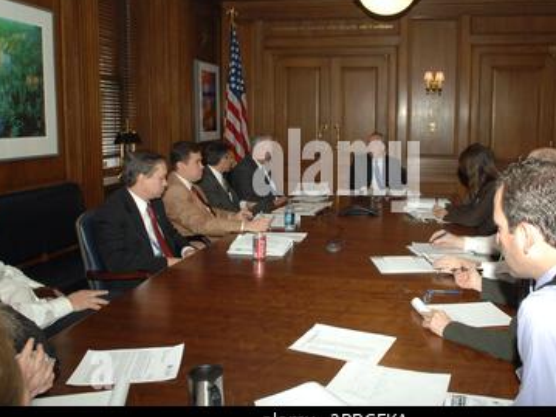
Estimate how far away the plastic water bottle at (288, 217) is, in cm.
345.3
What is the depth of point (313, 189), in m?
5.258
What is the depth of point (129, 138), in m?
4.953
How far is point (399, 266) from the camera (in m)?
2.564
